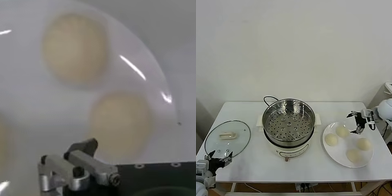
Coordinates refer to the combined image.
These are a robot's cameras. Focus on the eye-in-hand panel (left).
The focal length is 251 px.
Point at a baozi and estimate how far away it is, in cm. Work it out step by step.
Location: (120, 121)
Opposite edges: (116, 92), (127, 157)
Size in pixels = √((127 − 116)² + (157 − 92)²) = 66 px
Real size ≈ 8.5 cm
Distance = focal length × real size ÷ size in pixels = 251 × 8.5 ÷ 66 = 32.3 cm
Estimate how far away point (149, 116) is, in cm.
34.6
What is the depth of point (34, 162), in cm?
28.2
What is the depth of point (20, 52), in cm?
29.1
